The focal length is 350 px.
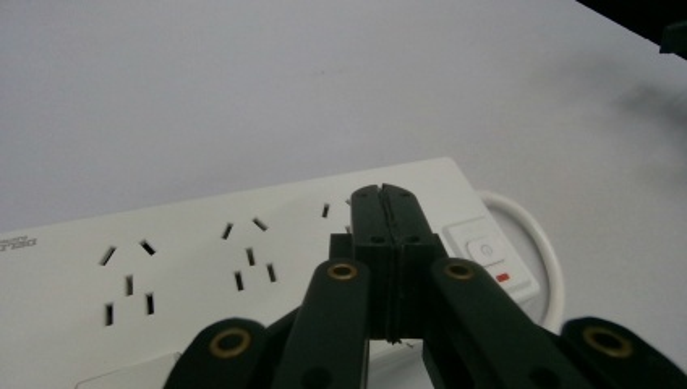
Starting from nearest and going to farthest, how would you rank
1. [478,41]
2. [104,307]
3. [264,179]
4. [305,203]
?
1. [104,307]
2. [305,203]
3. [264,179]
4. [478,41]

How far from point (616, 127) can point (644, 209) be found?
9.3 centimetres

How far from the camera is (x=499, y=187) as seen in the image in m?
0.23

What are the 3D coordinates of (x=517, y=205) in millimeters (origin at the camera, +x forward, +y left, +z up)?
(207, -102, -6)

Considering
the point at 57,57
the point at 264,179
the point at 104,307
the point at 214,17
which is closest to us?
the point at 104,307

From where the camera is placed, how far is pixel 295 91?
0.25 meters

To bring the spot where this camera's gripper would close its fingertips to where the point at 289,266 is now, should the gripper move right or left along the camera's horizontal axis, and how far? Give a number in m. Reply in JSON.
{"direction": "left", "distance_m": 0.032}

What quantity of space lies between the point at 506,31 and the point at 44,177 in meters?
0.41

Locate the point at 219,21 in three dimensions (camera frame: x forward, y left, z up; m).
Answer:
(0.289, 0.103, 0.143)

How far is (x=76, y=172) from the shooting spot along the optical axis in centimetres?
18.0

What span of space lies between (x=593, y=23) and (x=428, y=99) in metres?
0.33

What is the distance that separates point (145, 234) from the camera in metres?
0.14

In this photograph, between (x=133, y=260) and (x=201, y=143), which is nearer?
(x=133, y=260)

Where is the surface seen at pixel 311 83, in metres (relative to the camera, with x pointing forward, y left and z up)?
(0.259, 0.024, 0.082)

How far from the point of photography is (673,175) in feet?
0.88

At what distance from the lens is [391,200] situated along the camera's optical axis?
0.311ft

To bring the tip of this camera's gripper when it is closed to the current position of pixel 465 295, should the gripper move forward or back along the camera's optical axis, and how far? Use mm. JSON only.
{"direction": "back", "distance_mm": 49}

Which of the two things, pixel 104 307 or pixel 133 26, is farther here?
pixel 133 26

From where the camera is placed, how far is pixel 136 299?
12.5 cm

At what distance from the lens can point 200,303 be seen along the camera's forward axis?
5.06 inches

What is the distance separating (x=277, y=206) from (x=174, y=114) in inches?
4.31

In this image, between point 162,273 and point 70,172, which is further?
point 70,172

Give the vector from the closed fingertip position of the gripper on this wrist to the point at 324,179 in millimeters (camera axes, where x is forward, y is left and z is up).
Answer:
(60, 19, 15)

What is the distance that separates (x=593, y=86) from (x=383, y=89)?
0.721 ft

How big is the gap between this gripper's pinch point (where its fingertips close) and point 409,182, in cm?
7.5

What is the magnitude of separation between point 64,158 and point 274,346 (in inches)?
7.45

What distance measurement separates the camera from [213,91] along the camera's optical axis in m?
0.24
